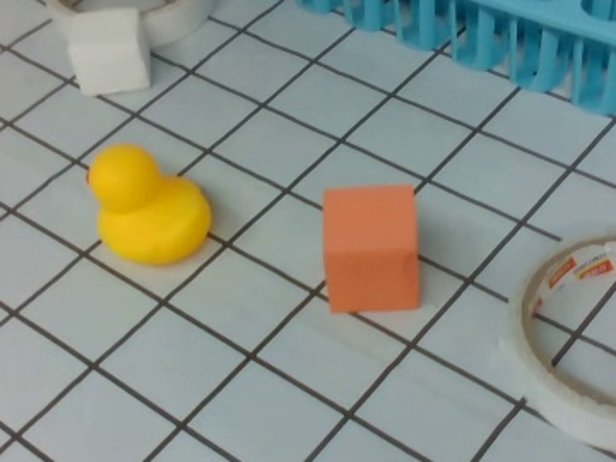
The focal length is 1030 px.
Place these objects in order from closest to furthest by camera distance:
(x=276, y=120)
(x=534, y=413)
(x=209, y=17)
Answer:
(x=534, y=413), (x=276, y=120), (x=209, y=17)

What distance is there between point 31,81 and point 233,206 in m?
0.148

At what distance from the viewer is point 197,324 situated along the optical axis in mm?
415

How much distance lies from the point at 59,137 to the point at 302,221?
5.37 inches

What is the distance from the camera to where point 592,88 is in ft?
1.574

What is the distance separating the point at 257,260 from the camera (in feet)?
1.439

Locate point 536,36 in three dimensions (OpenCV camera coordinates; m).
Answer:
(0.105, -0.089, 0.485)

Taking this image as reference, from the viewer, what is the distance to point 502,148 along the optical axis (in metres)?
0.472

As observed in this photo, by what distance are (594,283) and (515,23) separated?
134mm

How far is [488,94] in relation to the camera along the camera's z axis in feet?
1.644

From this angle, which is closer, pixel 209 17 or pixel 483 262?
pixel 483 262

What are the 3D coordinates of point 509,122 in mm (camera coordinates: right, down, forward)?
(93, -50, 483)

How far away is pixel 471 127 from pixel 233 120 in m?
0.114

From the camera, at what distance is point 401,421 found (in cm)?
37.4

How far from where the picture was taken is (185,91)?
1.721 ft

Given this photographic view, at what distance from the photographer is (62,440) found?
38.0cm

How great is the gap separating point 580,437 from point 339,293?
0.106m

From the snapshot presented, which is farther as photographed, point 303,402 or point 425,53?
point 425,53

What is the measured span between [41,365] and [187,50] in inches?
8.25

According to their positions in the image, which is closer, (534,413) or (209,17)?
(534,413)

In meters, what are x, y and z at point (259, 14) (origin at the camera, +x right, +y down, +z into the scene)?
(-0.026, -0.116, 0.565)

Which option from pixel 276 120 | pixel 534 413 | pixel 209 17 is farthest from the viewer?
pixel 209 17

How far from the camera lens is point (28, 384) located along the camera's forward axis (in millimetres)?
400
